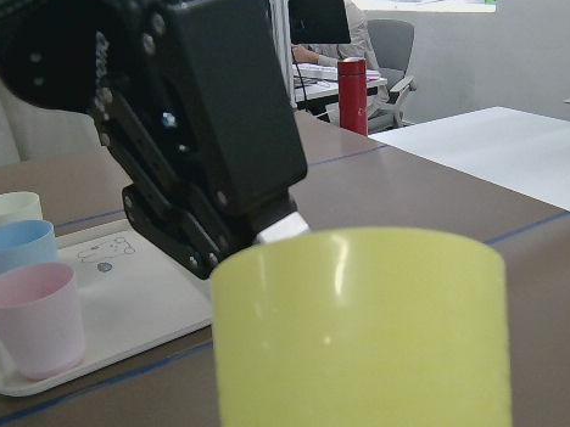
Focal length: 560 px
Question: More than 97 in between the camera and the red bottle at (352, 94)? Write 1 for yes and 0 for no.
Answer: 0

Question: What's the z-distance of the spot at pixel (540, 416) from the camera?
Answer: Approximately 15.8 in

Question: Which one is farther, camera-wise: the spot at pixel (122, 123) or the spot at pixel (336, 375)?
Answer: The spot at pixel (122, 123)

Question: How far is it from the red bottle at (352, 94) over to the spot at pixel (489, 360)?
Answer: Approximately 46.0 in

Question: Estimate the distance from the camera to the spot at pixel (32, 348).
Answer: Approximately 19.0 in

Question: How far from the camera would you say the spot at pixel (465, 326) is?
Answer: Approximately 5.1 in

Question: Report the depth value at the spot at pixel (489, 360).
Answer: Approximately 5.2 in

